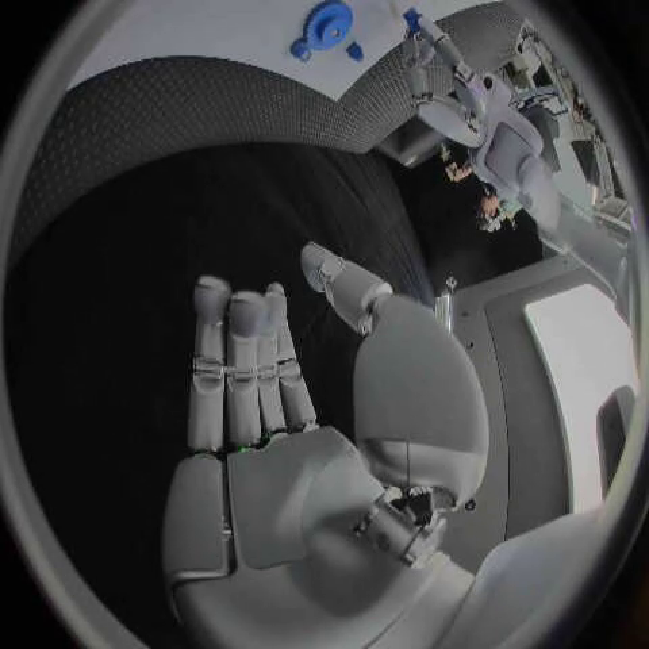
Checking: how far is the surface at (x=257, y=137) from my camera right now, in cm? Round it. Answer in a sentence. The surface at (x=257, y=137) appears at a camera distance of 24 cm.
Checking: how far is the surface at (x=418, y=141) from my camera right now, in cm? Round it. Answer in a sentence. The surface at (x=418, y=141) appears at a camera distance of 99 cm.
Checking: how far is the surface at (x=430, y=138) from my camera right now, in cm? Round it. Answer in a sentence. The surface at (x=430, y=138) appears at a camera distance of 96 cm.
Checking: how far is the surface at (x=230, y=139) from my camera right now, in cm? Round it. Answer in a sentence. The surface at (x=230, y=139) appears at a camera distance of 21 cm.
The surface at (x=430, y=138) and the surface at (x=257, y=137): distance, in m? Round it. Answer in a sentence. From the surface at (x=430, y=138) to the surface at (x=257, y=137) it is 1.48 m.
